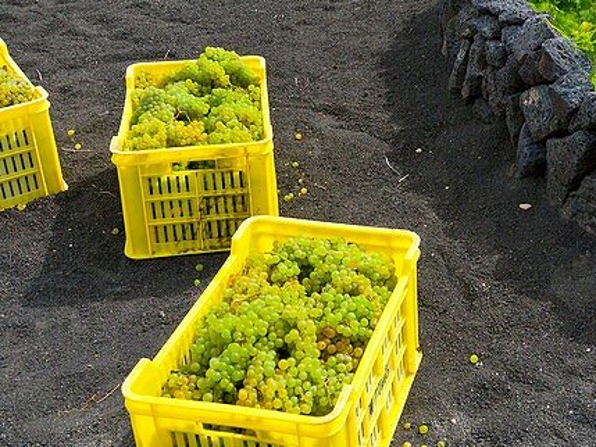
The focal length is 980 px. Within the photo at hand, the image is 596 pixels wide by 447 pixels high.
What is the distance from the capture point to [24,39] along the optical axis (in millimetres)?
7117

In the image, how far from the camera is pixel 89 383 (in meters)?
4.24

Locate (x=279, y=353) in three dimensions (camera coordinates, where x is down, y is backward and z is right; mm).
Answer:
(439, -3445, -52)

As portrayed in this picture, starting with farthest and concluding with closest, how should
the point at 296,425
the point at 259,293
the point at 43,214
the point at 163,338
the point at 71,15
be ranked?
the point at 71,15, the point at 43,214, the point at 163,338, the point at 259,293, the point at 296,425

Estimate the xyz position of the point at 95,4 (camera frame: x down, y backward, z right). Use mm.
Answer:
(-1660, -7511, -1513)

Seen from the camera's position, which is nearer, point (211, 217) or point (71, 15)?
point (211, 217)

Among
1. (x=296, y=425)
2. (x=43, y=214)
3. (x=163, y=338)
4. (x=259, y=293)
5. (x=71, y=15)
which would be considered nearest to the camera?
(x=296, y=425)

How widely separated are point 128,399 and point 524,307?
1.93 m

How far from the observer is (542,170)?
495 cm

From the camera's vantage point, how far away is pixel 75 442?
3.98 m

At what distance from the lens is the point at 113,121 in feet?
20.2

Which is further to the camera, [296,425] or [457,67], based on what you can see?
[457,67]

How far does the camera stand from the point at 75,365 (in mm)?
4336

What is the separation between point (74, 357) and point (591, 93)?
2.62 m

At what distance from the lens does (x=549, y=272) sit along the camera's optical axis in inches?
177

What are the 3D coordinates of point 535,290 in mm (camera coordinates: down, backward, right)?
(311, -4434, 1092)

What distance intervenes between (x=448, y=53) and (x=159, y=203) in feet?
7.91

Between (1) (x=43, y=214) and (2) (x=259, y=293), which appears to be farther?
(1) (x=43, y=214)

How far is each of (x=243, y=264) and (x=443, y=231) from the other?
4.40 ft

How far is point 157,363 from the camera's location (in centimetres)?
339

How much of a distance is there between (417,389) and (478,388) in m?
0.25

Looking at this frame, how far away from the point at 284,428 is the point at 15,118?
8.59 ft

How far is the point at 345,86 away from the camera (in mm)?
6276
